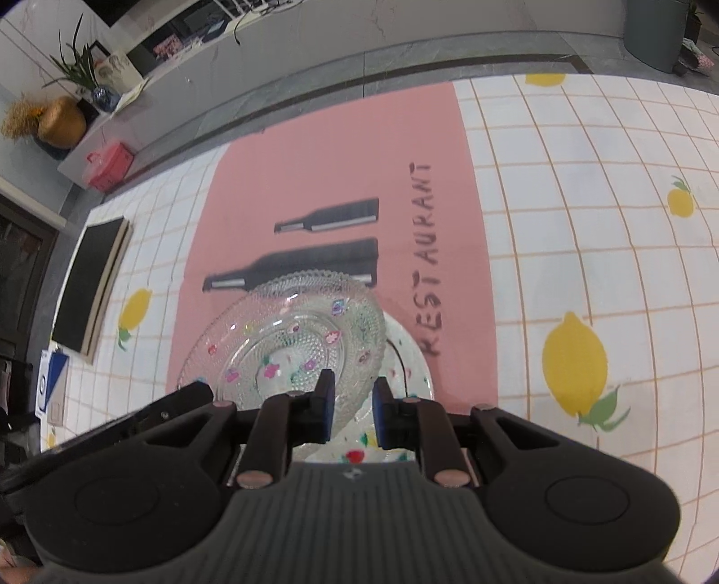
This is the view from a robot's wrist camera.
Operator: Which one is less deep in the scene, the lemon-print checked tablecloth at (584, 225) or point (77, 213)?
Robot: the lemon-print checked tablecloth at (584, 225)
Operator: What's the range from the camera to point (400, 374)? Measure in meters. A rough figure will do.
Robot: ~0.21 meters
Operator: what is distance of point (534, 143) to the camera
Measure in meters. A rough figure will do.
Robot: ~0.24 meters
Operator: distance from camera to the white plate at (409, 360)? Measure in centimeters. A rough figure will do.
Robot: ~21 centimeters
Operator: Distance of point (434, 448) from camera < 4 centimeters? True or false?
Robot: false
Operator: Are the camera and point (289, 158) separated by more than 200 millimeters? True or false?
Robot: true
